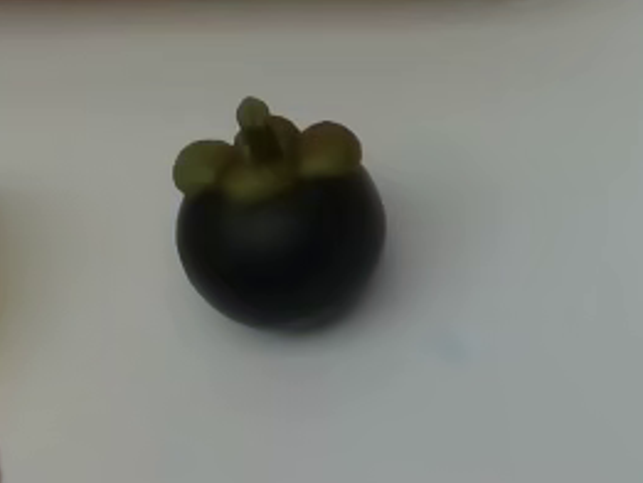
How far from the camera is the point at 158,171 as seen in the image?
1.709 feet

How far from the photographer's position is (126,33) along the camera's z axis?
0.57 metres

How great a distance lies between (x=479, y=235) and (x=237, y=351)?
8.4cm

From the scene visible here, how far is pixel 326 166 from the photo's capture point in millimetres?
430

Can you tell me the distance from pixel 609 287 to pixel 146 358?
5.70 inches

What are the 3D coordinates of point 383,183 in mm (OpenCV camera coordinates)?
(20, -19, 497)

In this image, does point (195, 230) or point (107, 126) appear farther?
point (107, 126)

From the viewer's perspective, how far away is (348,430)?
442 mm

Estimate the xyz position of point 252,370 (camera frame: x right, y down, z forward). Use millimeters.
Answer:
(-21, 39, 462)

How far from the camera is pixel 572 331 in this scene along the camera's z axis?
1.466 feet

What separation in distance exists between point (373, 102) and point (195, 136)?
0.208 feet

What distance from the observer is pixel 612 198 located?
1.557ft

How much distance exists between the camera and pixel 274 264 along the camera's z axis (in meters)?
0.43

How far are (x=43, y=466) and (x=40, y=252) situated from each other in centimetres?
8.2

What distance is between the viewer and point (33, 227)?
0.52m

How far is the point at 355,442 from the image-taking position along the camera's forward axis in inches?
17.27

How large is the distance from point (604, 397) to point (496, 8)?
172 millimetres

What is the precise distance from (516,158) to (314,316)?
0.10 m

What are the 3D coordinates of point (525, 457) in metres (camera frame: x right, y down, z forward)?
(0.058, 0.061, 0.424)
